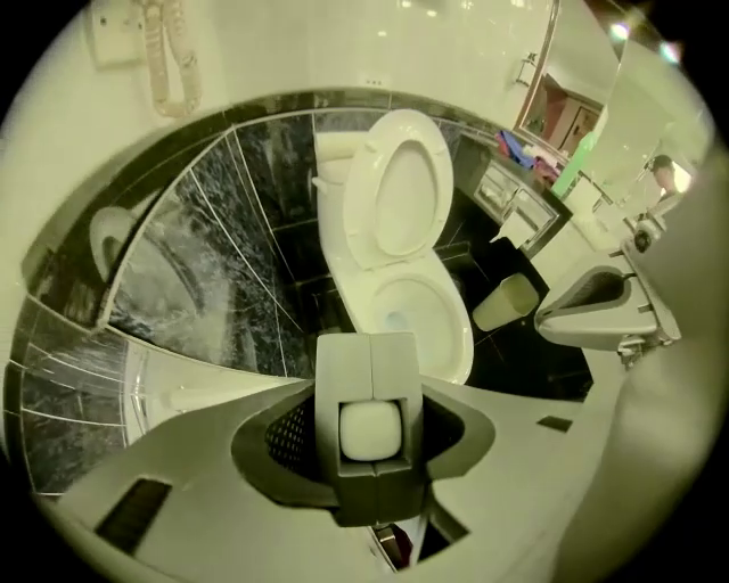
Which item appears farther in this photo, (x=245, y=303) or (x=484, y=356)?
(x=484, y=356)

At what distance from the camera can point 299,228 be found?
0.693 metres

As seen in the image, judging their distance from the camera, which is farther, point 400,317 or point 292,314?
point 400,317

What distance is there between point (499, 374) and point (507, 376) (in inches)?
2.59

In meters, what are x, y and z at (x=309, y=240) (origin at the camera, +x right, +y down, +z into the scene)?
(-0.243, -0.230, 0.774)

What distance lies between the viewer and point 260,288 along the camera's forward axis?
0.379 metres

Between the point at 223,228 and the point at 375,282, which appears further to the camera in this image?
the point at 375,282

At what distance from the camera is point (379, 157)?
33.2cm

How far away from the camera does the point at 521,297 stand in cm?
78.1

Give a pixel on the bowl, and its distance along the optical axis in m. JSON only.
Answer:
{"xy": [416, 320], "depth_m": 0.712}

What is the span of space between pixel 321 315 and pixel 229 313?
726mm

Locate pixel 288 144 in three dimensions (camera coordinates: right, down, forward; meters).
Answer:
(-0.218, -0.440, 0.404)

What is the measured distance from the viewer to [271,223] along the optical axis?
0.623m

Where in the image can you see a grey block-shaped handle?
[370,366]

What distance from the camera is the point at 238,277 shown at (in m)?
0.276

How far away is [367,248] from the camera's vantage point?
0.497 metres

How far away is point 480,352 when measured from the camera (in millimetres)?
843

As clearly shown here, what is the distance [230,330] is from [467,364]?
591 mm

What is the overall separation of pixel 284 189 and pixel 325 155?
0.201 m
